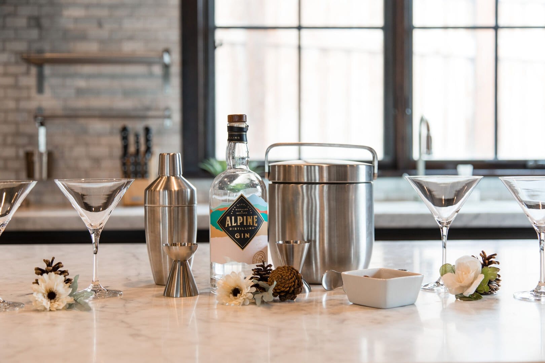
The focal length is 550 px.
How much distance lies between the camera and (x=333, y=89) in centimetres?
347

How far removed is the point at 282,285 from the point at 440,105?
2860mm

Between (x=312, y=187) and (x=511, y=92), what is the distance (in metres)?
2.86

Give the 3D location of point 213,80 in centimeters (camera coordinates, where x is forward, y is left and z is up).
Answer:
(345, 37, 63)

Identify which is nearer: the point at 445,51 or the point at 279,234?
the point at 279,234

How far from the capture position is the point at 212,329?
0.74 meters

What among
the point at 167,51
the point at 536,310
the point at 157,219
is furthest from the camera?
the point at 167,51

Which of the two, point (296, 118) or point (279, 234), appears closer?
point (279, 234)

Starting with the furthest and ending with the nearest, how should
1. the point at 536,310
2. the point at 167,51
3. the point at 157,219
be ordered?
the point at 167,51 → the point at 157,219 → the point at 536,310

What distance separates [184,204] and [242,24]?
8.74 ft

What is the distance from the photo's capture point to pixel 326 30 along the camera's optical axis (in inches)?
136

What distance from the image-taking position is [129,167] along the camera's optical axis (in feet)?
10.3

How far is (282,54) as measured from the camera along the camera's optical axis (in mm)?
3471

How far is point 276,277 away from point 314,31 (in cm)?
280

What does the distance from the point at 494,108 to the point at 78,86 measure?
2540 mm

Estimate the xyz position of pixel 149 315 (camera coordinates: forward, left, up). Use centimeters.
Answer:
(81, 18, -20)

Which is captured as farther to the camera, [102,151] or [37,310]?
[102,151]

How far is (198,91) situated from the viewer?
3336 mm

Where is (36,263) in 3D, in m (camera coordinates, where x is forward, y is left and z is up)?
(1.30, 0.55, -0.19)

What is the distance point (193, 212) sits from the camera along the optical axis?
3.40 ft

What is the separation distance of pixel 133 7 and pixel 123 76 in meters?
0.40

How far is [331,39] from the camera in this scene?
3.46 m

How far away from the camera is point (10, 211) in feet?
2.98
